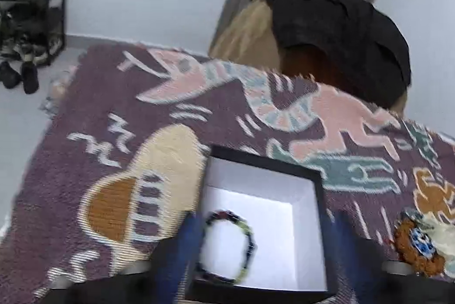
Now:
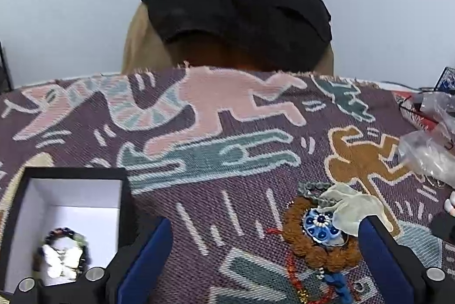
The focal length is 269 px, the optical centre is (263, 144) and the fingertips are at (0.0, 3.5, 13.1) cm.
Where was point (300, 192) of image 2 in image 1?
[407, 215]
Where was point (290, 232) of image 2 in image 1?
[403, 243]
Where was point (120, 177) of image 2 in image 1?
[311, 178]
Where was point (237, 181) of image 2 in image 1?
[363, 196]
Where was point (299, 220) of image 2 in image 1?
[408, 236]
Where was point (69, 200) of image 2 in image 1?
[229, 184]
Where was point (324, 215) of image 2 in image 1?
[424, 235]
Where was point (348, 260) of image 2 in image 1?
[436, 270]
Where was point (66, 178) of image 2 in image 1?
[253, 166]
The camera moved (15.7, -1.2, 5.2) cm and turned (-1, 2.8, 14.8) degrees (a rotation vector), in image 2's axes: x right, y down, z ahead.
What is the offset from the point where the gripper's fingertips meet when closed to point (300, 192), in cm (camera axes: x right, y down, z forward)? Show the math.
In image 1: (407, 215)
Lens distortion: too large to triangulate
Depth ≈ 27.6 cm
Right of the camera = (x − centre x) × depth ÷ focal length = (300 − 263) × 27.6 ÷ 269 = 3.8 cm
Down from the camera = (y − centre y) × depth ÷ focal length = (192 − 144) × 27.6 ÷ 269 = 4.9 cm
Offset = (right, down, depth) − fingertips = (3.8, 4.9, 27.6) − (0.0, 3.5, 13.1) = (3.8, 1.4, 14.5) cm
Between the fingers? no
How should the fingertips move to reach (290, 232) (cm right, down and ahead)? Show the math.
In image 1: (403, 243)
Lens distortion: too large to triangulate
Depth ≈ 23.7 cm
Right of the camera ≈ 2.5 cm
Down from the camera ≈ 8.1 cm
Offset = (right, down, depth) − fingertips = (2.5, 8.1, 23.7) − (0.0, 3.5, 13.1) = (2.5, 4.6, 10.6) cm
Between the fingers? no
